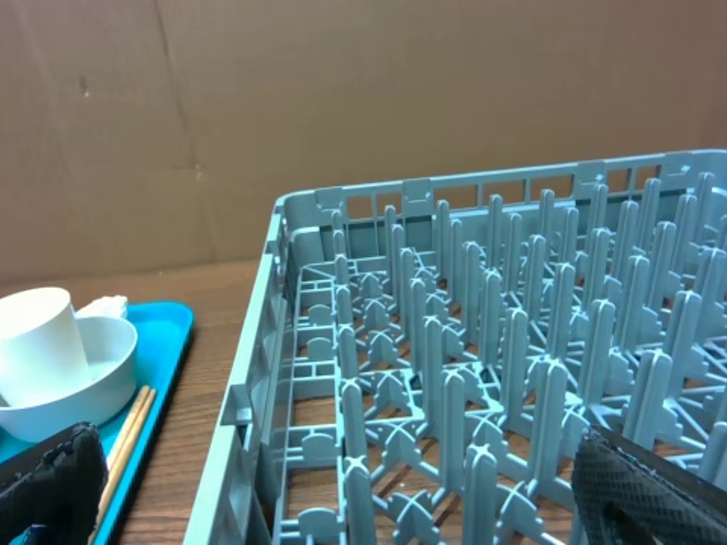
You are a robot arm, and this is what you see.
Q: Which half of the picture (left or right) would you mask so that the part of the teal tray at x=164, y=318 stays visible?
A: right
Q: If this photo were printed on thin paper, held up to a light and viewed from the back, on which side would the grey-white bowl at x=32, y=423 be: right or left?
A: right
